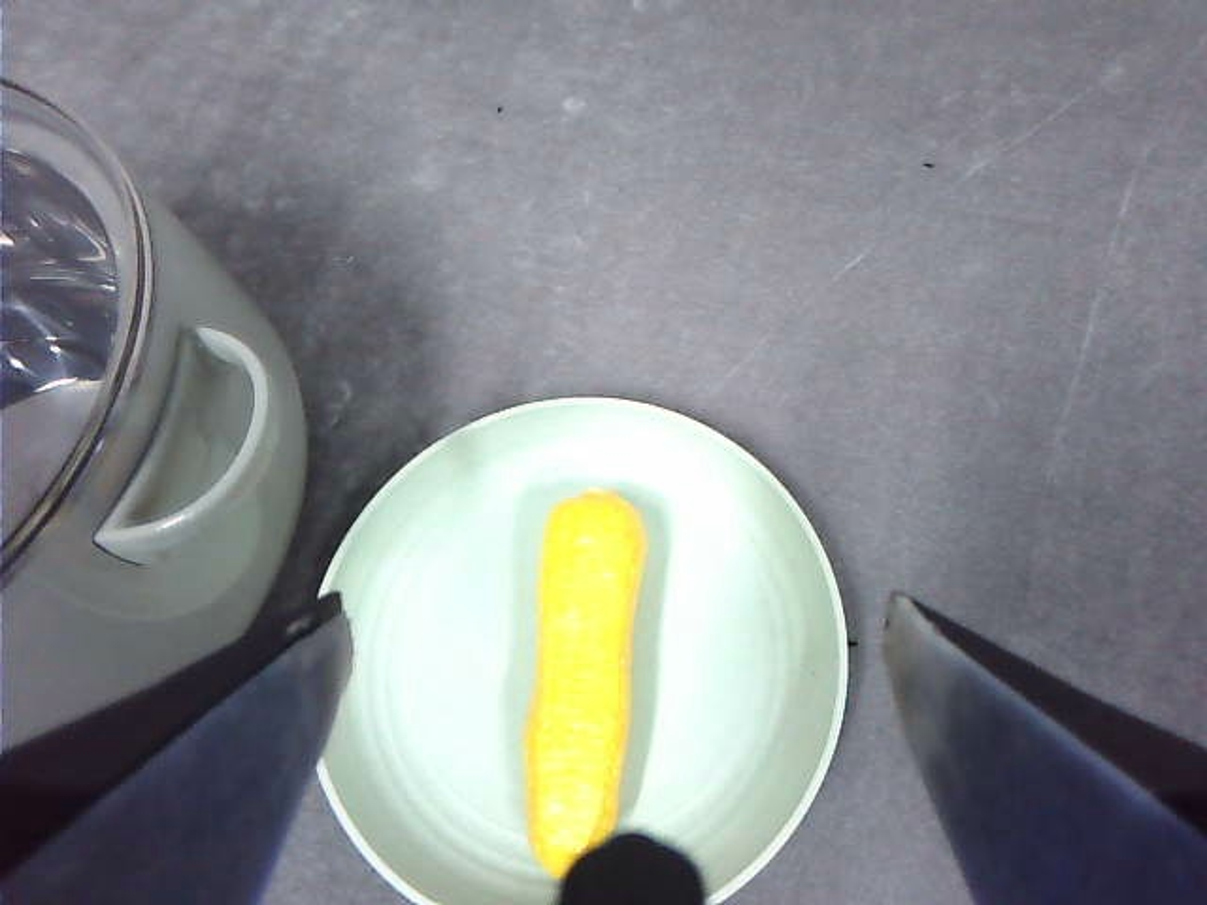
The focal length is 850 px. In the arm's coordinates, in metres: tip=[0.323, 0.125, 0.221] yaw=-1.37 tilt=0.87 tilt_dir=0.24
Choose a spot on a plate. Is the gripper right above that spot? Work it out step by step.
Plate: pixel (755, 568)
Where the gripper would land: (636, 788)
Offset right in the image ≈ 0.048 m
Offset up in the image ≈ 0.080 m
Image right, in the arm's axes = (cos(yaw), sin(yaw)) = (cos(-1.37), sin(-1.37)) = (0.199, -0.980)
Image up, in the arm's axes = (-sin(yaw), cos(yaw)) = (0.980, 0.199)
Move = offset right × image right + offset up × image up = 0.048 × (0.199, -0.980) + 0.080 × (0.980, 0.199) = (0.088, -0.031) m
New position = tip + move = (0.323, 0.125) + (0.088, -0.031) = (0.411, 0.094) m
Length of the move = √(0.088² + (-0.031)²) = 0.093 m
Lined up (within 0.02 m)? 0.093 ≥ 0.02, so no
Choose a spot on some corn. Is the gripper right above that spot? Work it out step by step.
Corn: pixel (587, 660)
Where the gripper would land: (636, 788)
Offset right in the image ≈ -0.016 m
Offset up in the image ≈ 0.037 m
Image right, in the arm's axes = (cos(yaw), sin(yaw)) = (cos(-1.37), sin(-1.37)) = (0.199, -0.980)
Image up, in the arm's axes = (-sin(yaw), cos(yaw)) = (0.980, 0.199)
Move = offset right × image right + offset up × image up = -0.016 × (0.199, -0.980) + 0.037 × (0.980, 0.199) = (0.033, 0.023) m
New position = tip + move = (0.323, 0.125) + (0.033, 0.023) = (0.356, 0.148) m
Length of the move = √(0.033² + 0.023²) = 0.040 m
Lined up (within 0.02 m)? 0.040 ≥ 0.02, so no
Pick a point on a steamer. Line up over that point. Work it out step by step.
Steamer: pixel (191, 530)
Where the gripper would land: (636, 788)
Offset right in the image ≈ -0.125 m
Offset up in the image ≈ 0.054 m
Image right, in the arm's axes = (cos(yaw), sin(yaw)) = (cos(-1.37), sin(-1.37)) = (0.199, -0.980)
Image up, in the arm's axes = (-sin(yaw), cos(yaw)) = (0.980, 0.199)
Move = offset right × image right + offset up × image up = -0.125 × (0.199, -0.980) + 0.054 × (0.980, 0.199) = (0.028, 0.133) m
New position = tip + move = (0.323, 0.125) + (0.028, 0.133) = (0.351, 0.258) m
Length of the move = √(0.028² + 0.133²) = 0.136 m
Lined up before the move (within 0.02 m)? 0.136 ≥ 0.02, so no
